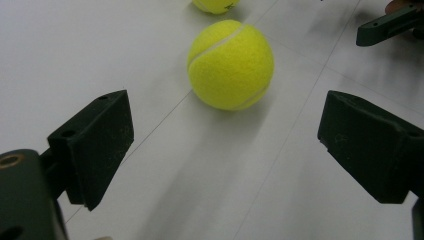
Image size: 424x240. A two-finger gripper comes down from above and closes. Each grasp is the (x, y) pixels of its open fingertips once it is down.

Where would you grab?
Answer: [[176, 63], [280, 77]]

